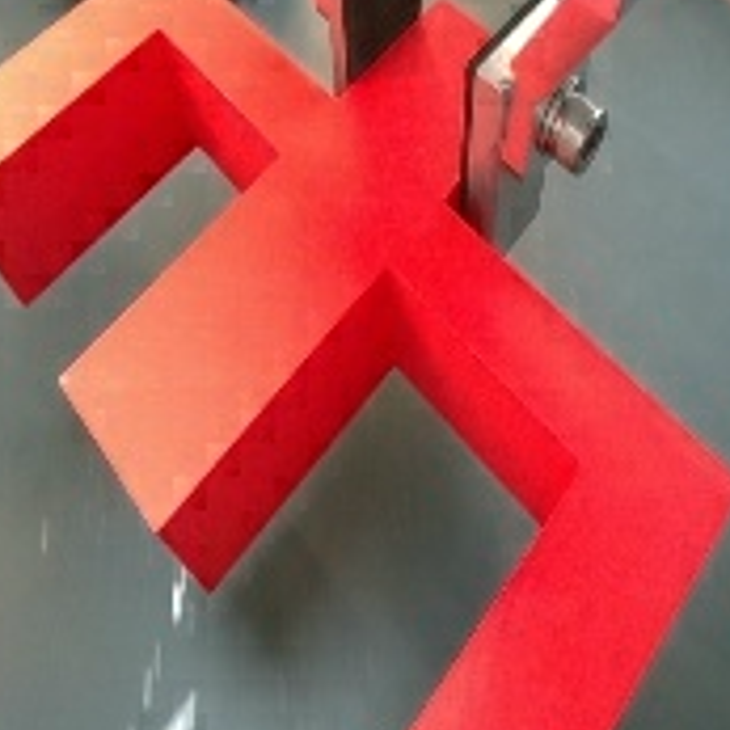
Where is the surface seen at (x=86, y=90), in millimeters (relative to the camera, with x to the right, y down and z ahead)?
(-65, -49, 154)

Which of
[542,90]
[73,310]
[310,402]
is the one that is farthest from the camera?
[73,310]

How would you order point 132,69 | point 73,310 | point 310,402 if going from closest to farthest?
point 310,402 < point 132,69 < point 73,310

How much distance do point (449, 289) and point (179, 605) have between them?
11.2 cm

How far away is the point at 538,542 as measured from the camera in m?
0.108

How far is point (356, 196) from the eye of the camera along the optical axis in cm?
13.7

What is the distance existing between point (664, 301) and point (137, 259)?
182 millimetres

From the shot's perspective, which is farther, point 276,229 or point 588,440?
point 276,229

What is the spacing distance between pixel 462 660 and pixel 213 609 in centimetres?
10.6

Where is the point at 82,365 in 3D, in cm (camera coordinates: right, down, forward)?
(-5.3, 0.0, 12.6)

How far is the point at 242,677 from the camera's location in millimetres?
182

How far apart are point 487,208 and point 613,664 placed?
0.071m

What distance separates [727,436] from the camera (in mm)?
197

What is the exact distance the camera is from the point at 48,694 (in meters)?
0.184

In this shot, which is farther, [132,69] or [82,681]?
[82,681]

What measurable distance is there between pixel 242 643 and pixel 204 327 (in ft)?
0.278

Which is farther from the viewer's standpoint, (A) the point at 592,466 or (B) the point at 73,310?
(B) the point at 73,310

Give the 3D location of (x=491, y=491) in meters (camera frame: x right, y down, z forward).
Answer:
(0.038, 0.028, 0.196)

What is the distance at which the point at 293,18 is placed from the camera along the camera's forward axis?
10.89 inches

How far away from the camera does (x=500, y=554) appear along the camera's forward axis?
189mm

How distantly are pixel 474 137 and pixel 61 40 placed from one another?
0.347 ft

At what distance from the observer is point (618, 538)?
4.19 inches

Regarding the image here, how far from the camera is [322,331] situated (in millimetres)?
125
